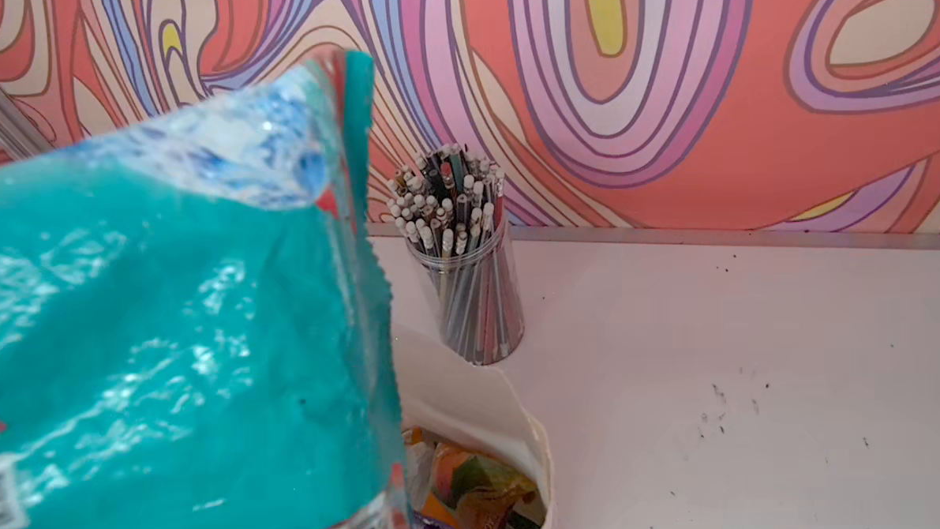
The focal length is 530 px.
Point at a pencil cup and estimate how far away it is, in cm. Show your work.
Position in the image: (473, 279)
Endpoints: (437, 308), (517, 287)
Apparent size = √((517 − 437)² + (308 − 287)²) = 83 px
Actual size ≈ 7.3 cm
Depth = focal length × actual size ÷ apparent size = 530 × 7.3 ÷ 83 = 46.6 cm
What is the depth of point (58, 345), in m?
0.08
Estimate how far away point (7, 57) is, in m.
0.64
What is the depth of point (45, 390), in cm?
8.1
